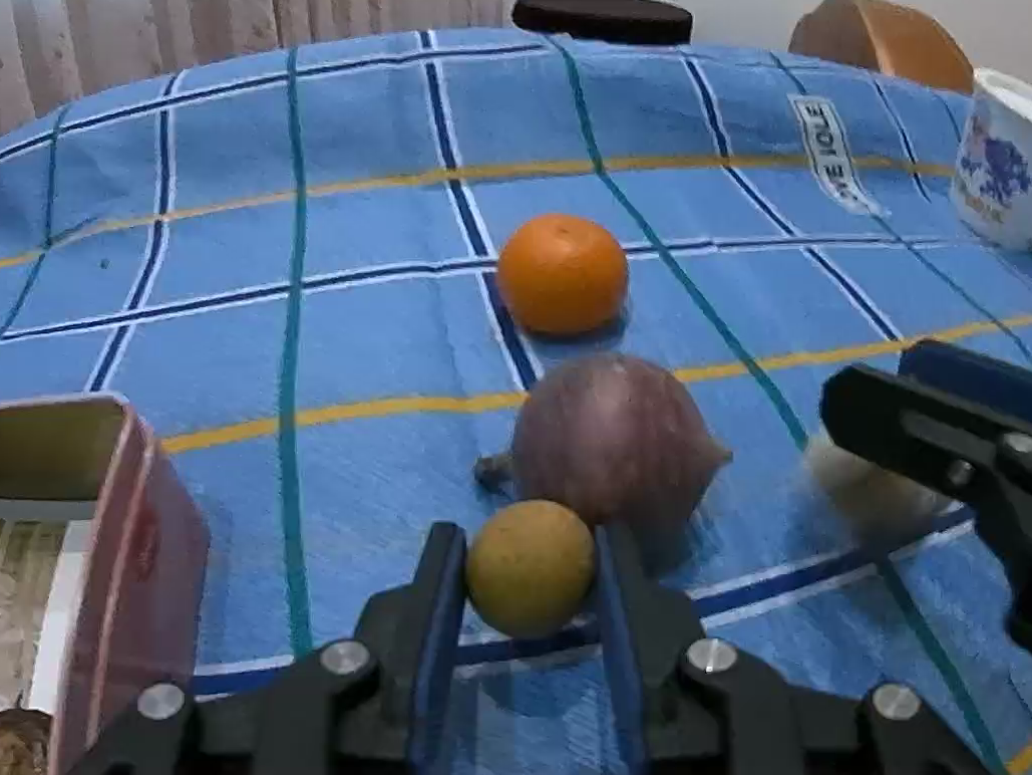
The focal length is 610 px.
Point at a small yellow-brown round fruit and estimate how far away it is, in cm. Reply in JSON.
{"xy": [533, 552], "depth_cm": 10.9}
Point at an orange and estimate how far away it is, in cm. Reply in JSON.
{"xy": [560, 267], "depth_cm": 20.1}
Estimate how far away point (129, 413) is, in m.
0.120
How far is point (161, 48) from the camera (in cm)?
90.7
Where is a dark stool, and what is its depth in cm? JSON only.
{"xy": [583, 13], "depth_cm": 167.3}
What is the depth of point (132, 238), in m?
0.259
